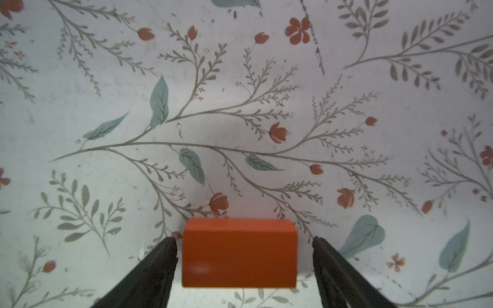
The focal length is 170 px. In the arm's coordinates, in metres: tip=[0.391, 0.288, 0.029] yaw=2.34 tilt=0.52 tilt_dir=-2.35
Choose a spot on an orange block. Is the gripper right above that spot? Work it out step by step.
Orange block: pixel (237, 252)
Going straight down, the gripper lands at: (243, 248)
Offset right in the picture ≈ -0.004 m
Offset up in the picture ≈ 0.001 m
Picture right, in the arm's axes = (cos(yaw), sin(yaw)) = (cos(2.34), sin(2.34)) = (-0.696, 0.718)
Picture up, in the arm's axes = (-sin(yaw), cos(yaw)) = (-0.718, -0.696)
Move = offset right · picture right + offset up · picture up = -0.004 · (-0.696, 0.718) + 0.001 · (-0.718, -0.696) = (0.002, -0.004) m
New position = tip + move = (0.391, 0.288) + (0.002, -0.004) = (0.393, 0.284) m
Distance to move = √(0.002² + (-0.004)²) = 0.004 m
Lined up (within 0.02 m)? 0.004 < 0.02, so yes
